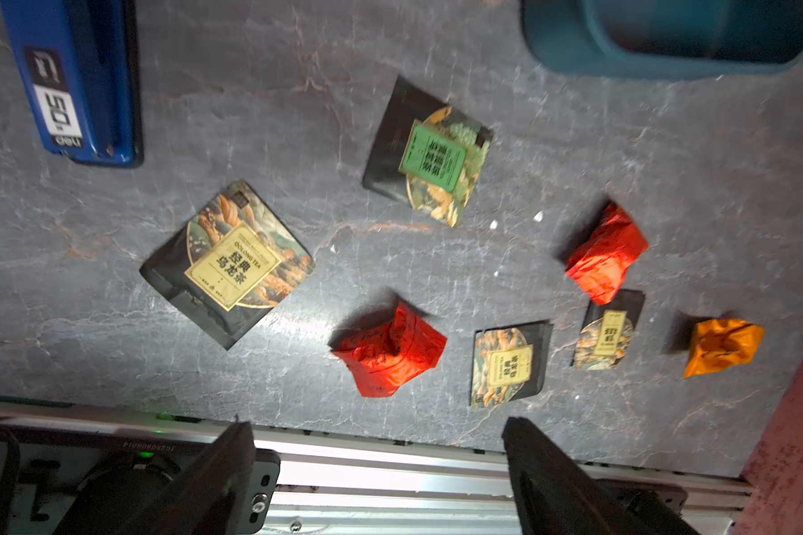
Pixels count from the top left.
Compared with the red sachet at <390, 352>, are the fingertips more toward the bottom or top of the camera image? bottom
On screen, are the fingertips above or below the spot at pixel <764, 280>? below
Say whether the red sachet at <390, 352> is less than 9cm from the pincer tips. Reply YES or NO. NO
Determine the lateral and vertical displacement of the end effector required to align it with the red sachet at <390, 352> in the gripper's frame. 0.8cm right / 6.7cm down
